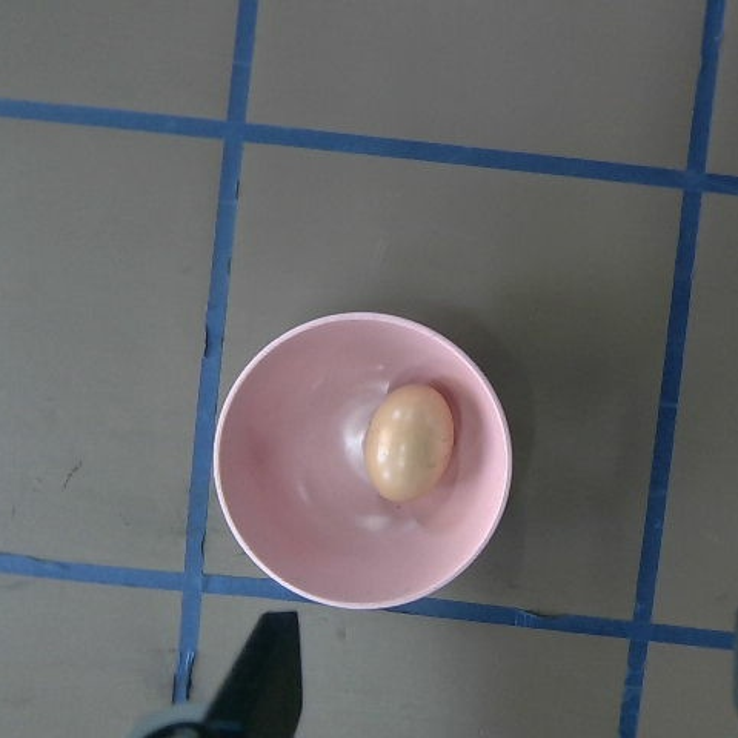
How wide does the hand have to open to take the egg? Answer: ~42 mm.
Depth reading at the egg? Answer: ~337 mm.
